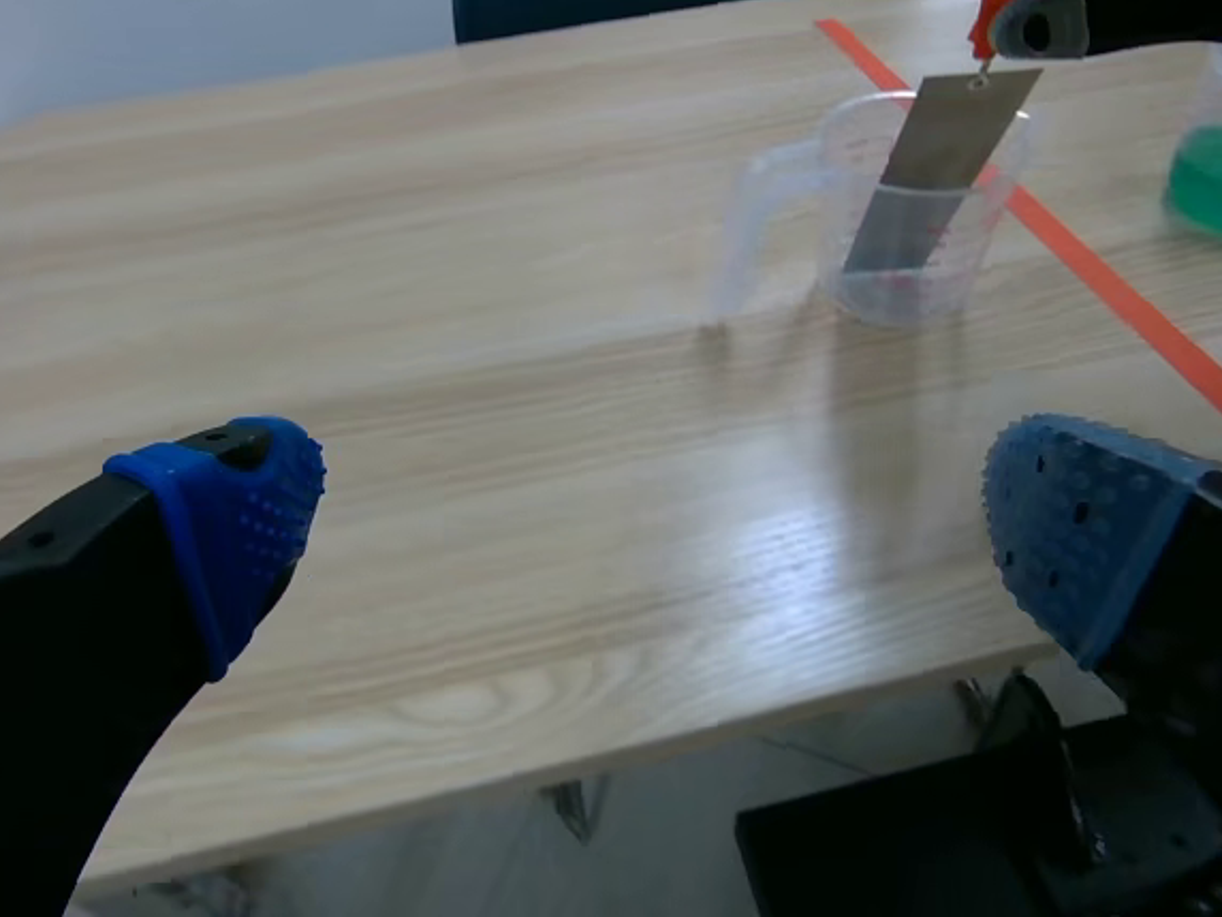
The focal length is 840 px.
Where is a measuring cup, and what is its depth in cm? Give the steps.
Position in the image: (896, 253)
Edge pixels: (869, 321), (874, 94)
Span in pixels = sqrt((874 - 869)**2 + (321 - 94)**2) = 227 px
True span ~ 10.9 cm
Distance from the camera = focal length * true span / span in pixels = 840 * 10.9 / 227 = 40.3 cm
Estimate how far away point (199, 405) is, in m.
0.409
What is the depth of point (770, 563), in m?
0.328
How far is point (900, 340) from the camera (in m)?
0.409
